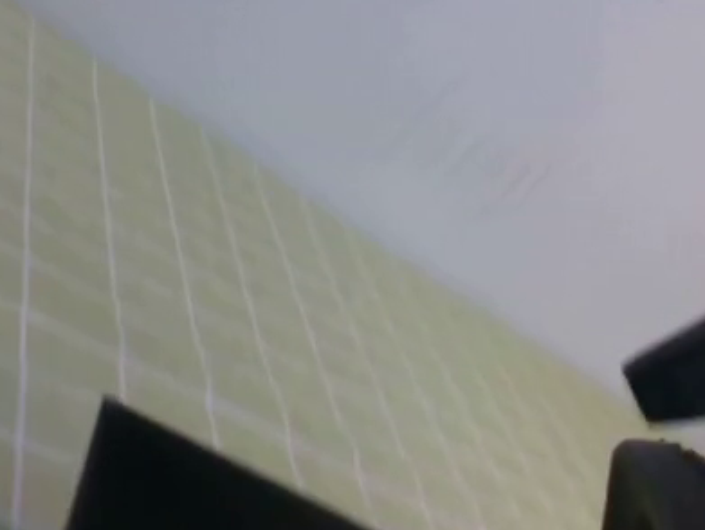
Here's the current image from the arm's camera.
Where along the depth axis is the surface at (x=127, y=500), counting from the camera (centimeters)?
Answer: 27.0 cm.
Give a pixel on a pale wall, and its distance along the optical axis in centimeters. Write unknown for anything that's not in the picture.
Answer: (x=433, y=26), 77.0 cm
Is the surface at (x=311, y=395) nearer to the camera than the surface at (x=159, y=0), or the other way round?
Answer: The surface at (x=311, y=395).
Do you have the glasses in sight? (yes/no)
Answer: No.
